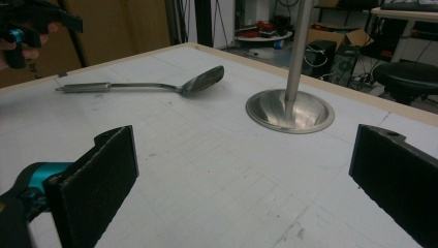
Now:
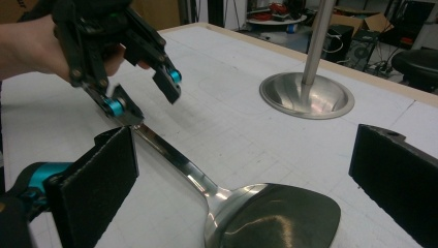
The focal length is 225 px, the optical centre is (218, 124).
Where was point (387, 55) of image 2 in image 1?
[370, 67]
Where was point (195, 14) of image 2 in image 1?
[185, 34]
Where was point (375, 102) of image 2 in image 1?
[354, 115]
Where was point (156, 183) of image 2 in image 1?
[147, 202]
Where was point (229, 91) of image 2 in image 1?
[217, 109]
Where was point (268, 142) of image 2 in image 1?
[254, 157]
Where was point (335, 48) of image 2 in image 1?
[320, 62]
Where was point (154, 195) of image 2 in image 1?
[145, 214]
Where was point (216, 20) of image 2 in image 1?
[205, 39]
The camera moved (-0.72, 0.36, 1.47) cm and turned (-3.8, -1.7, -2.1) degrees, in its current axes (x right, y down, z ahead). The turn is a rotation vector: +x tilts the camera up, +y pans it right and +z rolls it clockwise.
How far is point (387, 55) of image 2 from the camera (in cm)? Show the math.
Match in image 1: (370, 67)
Lens distortion: small
Without the rotation = (370, 67) rotated by (3.8, 1.7, 2.1) degrees = (385, 55)
Parallax in x = 385 − 387 = -2 px, too small to triangulate
Depth ≈ 209.4 cm
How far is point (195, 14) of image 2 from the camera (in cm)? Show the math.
Match in image 1: (185, 34)
Lens distortion: small
Without the rotation = (185, 34) rotated by (3.8, 1.7, 2.1) degrees = (195, 16)
Parallax in y = 16 − 14 = 2 px, too small to triangulate
Depth ≈ 161.2 cm
